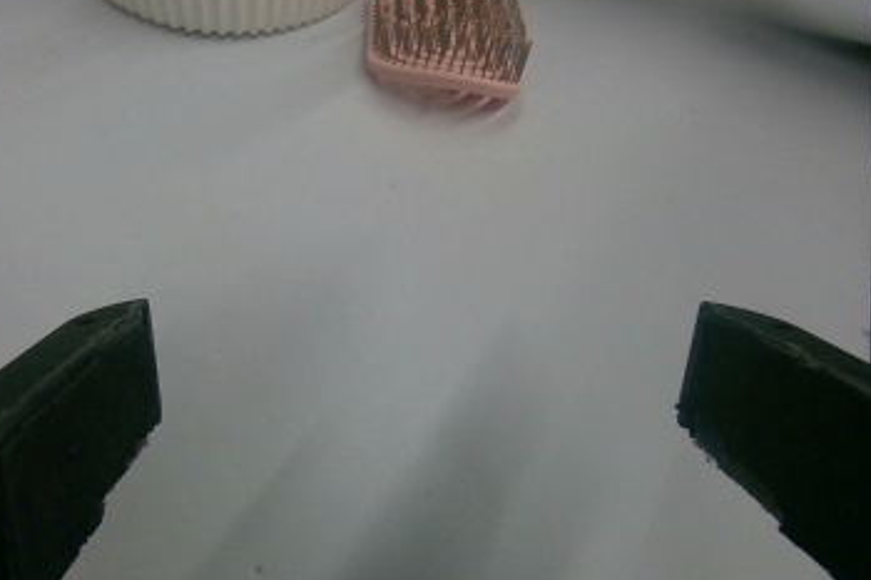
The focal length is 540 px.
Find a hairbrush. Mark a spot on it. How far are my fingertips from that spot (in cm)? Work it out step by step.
Where the fingertips would meet: pixel (417, 319), depth ~ 11.4 cm
Hairbrush: pixel (451, 43), depth ~ 25.3 cm
Ahead = object depth - fingertip depth = 25.3 - 11.4 = 13.9 cm
Right of the fingertips ~ 2.8 cm
Down from the fingertips ~ -12.1 cm
Straight-line distance = sqrt(ahead**2 + right**2 + down**2) = sqrt(13.9**2 + 2.8**2 + (-12.1)**2) = 18.6 cm
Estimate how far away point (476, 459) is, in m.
0.147
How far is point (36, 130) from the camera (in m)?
0.196
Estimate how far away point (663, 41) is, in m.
0.318
